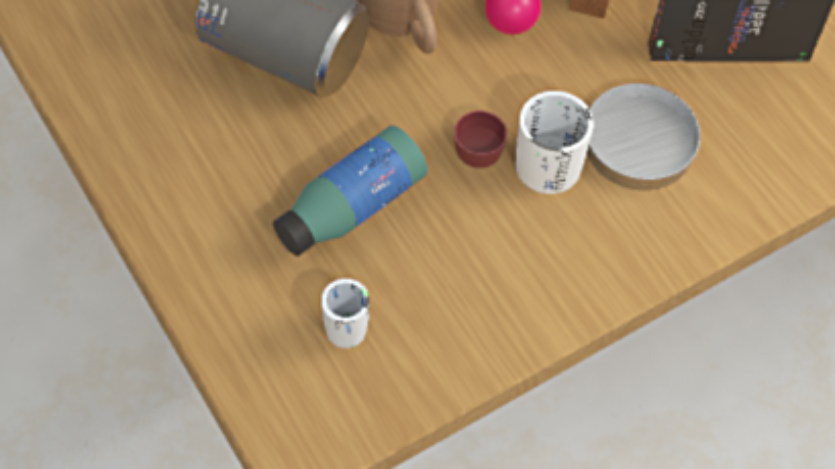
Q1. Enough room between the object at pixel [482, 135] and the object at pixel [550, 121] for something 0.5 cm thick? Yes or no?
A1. yes

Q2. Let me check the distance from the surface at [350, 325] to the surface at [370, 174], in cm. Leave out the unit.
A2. 11.3

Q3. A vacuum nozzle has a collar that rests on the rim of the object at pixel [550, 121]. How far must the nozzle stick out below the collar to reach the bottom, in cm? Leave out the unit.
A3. 5.0

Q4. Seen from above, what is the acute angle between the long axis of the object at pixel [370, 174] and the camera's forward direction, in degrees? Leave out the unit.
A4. 45

